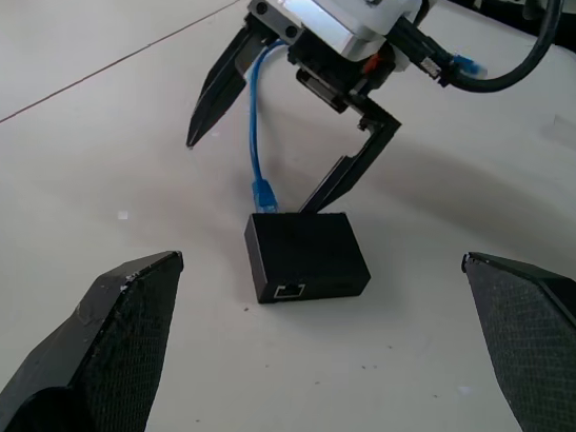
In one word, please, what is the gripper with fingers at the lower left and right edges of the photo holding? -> Nothing
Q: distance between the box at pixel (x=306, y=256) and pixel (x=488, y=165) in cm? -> 20.9
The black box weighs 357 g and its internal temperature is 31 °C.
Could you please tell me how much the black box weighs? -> The black box weighs 357 g.
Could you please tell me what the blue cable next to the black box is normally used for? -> It is normally used to connect devices to a wired network.
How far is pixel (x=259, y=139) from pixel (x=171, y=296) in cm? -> 20.4
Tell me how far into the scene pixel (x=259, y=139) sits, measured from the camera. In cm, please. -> 28.7
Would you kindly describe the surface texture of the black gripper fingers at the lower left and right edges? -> A fine, grid-like texture
